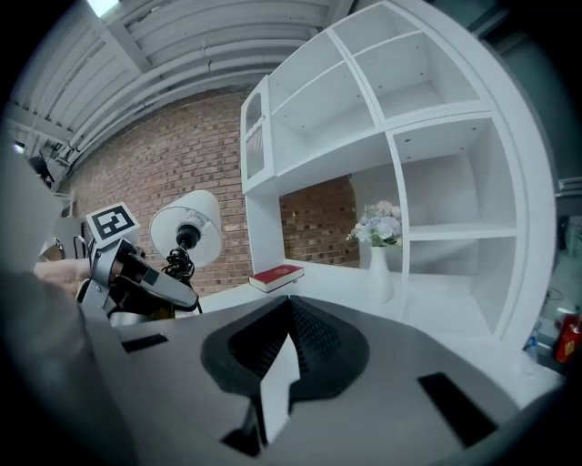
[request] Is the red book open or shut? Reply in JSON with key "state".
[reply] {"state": "shut"}
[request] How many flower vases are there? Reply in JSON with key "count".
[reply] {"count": 1}
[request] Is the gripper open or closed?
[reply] The gripper is closed.
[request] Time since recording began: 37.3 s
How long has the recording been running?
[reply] The recording has been running for 37.3 s.
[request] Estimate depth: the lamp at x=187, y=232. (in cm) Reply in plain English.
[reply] The z-distance from the camera to the lamp at x=187, y=232 is 24.3 cm.
